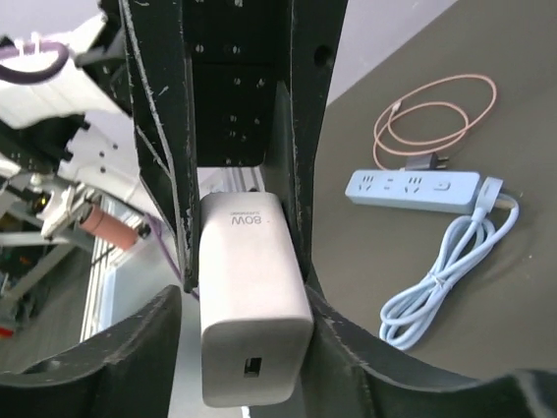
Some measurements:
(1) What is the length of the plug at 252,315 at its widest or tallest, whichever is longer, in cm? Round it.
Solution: 7 cm
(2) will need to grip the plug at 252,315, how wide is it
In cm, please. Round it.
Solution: 3 cm
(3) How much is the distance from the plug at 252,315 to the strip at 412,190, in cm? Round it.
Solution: 44 cm
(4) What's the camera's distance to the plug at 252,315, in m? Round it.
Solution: 0.10 m
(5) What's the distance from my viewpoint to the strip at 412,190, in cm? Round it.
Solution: 48 cm
